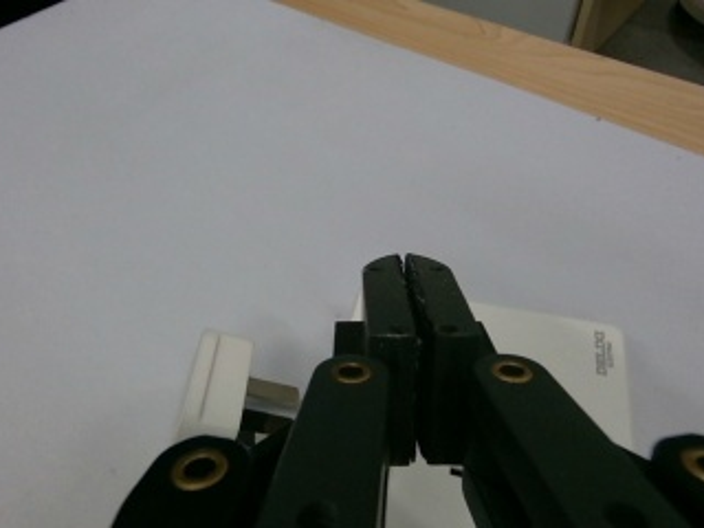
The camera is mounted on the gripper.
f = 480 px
> I want to know how far point (148, 335) is from point (62, 350).
1. 3 cm
2. 5 cm
3. 7 cm
1. 3 cm
> Okay, point (691, 102) versus point (531, 236): which one's closer to the camera?
1. point (691, 102)
2. point (531, 236)
2. point (531, 236)
> Give the 3D distance separating point (691, 102) and point (568, 36).
1. 233 cm
2. 113 cm
2. 113 cm
> Estimate the camera's range to point (62, 350).
1. 29 cm
2. 19 cm
2. 19 cm
> i need the depth for point (456, 115)
1. 13 cm
2. 26 cm
2. 26 cm
> I need to know which of point (148, 335) and point (89, 192) is farther from the camera.
1. point (148, 335)
2. point (89, 192)
2. point (89, 192)
